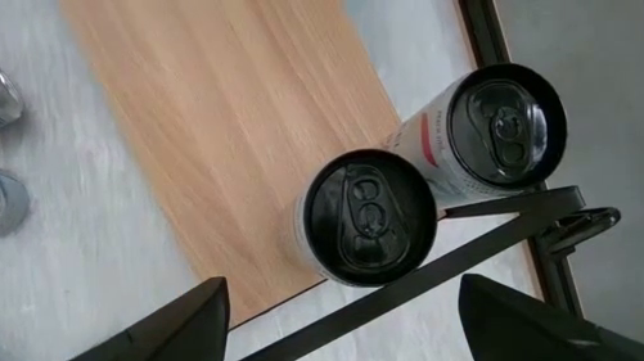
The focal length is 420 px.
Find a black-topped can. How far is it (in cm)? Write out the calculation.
Pixel: (481, 140)
Edge pixels: (446, 88), (527, 188)
Size in pixels = √((527 - 446)² + (188 - 88)²) = 129 px
Real size ≈ 5.3 cm
Distance from the camera = focal length × real size / size in pixels = 420 × 5.3 / 129 = 17.3 cm
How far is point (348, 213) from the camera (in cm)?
16.3
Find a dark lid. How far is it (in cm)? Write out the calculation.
Pixel: (370, 212)
Edge pixels: (339, 156), (399, 276)
Size in pixels = √((399 - 339)² + (276 - 156)²) = 134 px
Real size ≈ 5.2 cm
Distance from the camera = focal length × real size / size in pixels = 420 × 5.2 / 134 = 16.3 cm
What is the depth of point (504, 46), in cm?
37.7
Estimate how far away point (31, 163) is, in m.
0.338
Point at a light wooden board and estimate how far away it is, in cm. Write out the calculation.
Pixel: (238, 77)
Edge pixels: (141, 166), (365, 54)
Size in pixels = √((365 - 141)² + (166 - 54)²) = 250 px
Real size ≈ 19.2 cm
Distance from the camera = focal length × real size / size in pixels = 420 × 19.2 / 250 = 32.3 cm
